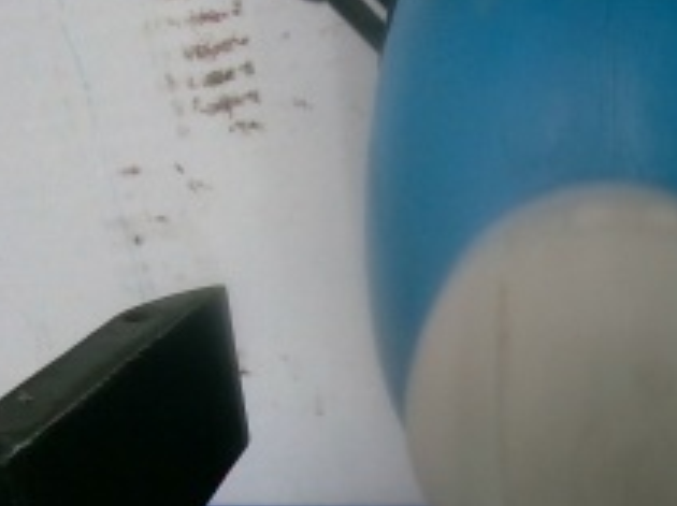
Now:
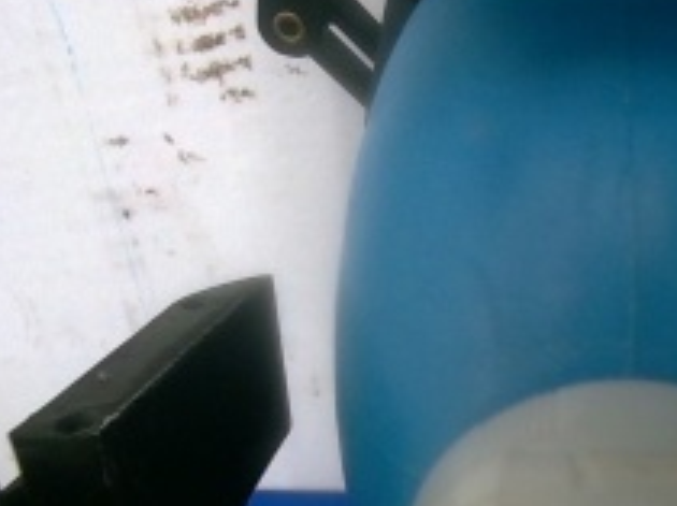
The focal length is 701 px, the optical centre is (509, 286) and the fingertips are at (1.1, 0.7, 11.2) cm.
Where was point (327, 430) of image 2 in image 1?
[329, 448]
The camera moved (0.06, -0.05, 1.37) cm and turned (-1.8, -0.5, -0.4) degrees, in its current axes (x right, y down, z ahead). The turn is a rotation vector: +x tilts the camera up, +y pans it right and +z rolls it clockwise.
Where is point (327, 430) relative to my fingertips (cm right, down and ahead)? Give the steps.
Match in image 1: (329, 448)
Lens distortion: small
With the camera's turn undone = (329, 448) rotated by (1.8, 0.5, 0.4) degrees = (336, 423)
Shift in x = 336 − 327 = 9 px, too small to triangulate
Estimated depth ≈ 33.5 cm
Right of the camera = (x − centre x) × depth / focal length = (327 − 509) × 33.5 / 701 = -8.7 cm
Down from the camera = (y − centre y) × depth / focal length = (430 − 286) × 33.5 / 701 = 6.9 cm
Offset = (right, down, depth) − fingertips = (-8.7, 6.9, 33.5) − (1.1, 0.7, 11.2) = (-9.8, 6.2, 22.3) cm
If I closed now, would that point be between the fingertips? no
